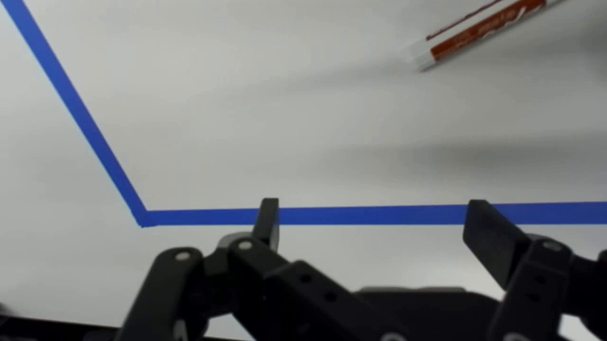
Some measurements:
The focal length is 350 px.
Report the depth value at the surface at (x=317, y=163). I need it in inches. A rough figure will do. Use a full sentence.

The camera is separated from the surface at (x=317, y=163) by 12 inches.

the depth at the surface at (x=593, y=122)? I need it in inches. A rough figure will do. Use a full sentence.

The z-distance from the camera to the surface at (x=593, y=122) is 9 inches.

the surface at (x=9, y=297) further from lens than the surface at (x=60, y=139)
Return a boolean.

True

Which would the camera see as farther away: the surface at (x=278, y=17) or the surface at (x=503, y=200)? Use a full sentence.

Out of the surface at (x=278, y=17) and the surface at (x=503, y=200), the one further from the camera is the surface at (x=503, y=200).

